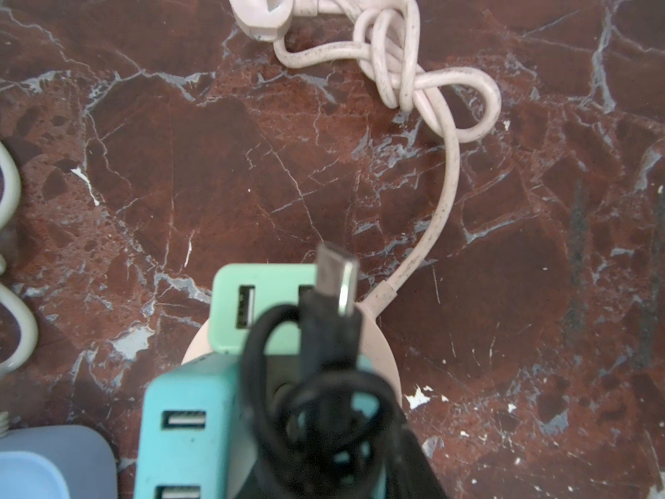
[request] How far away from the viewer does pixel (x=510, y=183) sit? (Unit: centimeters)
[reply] 17.2 cm.
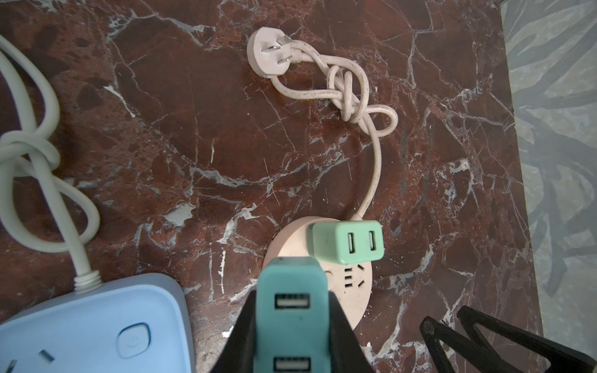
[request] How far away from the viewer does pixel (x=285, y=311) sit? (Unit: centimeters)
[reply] 7.3 cm.
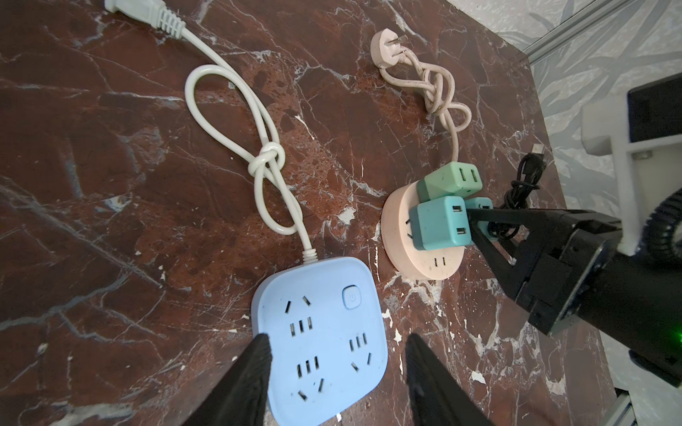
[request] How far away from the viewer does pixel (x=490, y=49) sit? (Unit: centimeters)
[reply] 48.5 cm.
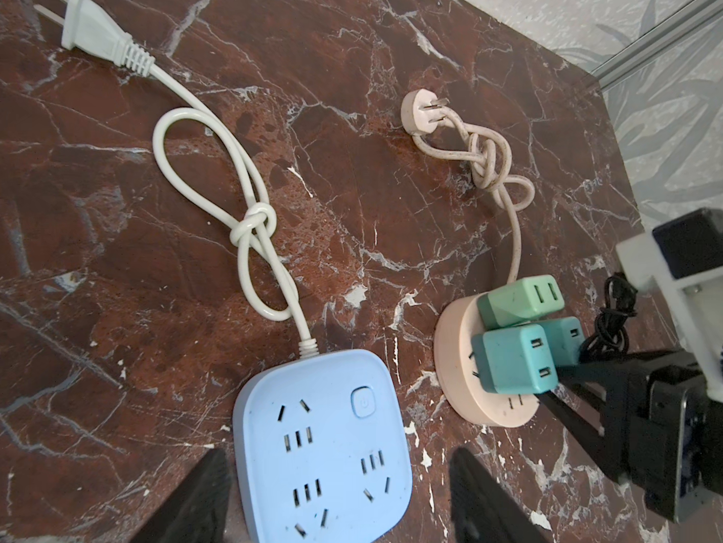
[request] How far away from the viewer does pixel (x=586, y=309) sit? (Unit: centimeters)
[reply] 43.1 cm.
